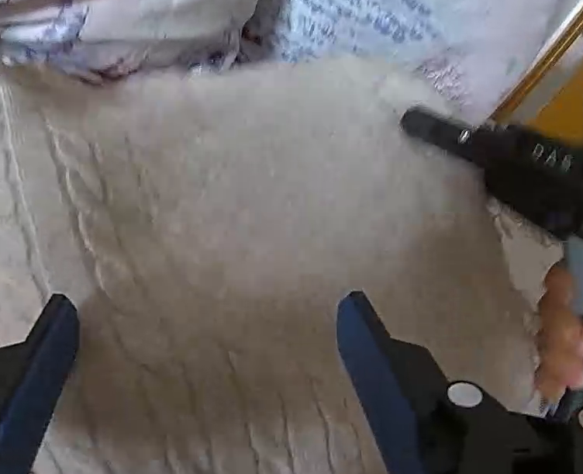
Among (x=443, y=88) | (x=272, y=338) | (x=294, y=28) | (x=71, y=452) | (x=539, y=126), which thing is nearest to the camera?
(x=71, y=452)

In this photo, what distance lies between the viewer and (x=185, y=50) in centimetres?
26.7

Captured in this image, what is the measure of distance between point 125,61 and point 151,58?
0.017 metres

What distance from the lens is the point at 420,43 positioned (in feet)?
1.280

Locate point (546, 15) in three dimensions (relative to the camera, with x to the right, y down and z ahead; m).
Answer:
(0.307, -0.240, 0.452)

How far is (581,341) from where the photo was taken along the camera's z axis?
0.197 meters

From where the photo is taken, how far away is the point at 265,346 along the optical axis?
159 mm

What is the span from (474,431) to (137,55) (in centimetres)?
24.9

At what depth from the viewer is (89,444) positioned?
0.112 m

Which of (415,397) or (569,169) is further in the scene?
(569,169)

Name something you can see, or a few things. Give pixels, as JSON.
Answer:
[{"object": "cream knitted garment", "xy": [212, 221]}]

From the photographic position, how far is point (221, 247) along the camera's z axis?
17.3 centimetres

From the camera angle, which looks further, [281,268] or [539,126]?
[539,126]

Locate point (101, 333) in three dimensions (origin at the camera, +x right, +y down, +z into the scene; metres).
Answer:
(-0.055, 0.030, 0.131)

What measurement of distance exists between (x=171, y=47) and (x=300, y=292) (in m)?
0.170

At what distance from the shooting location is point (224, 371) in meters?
0.146

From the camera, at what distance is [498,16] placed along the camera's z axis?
406 millimetres

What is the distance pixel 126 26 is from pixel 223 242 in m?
0.139
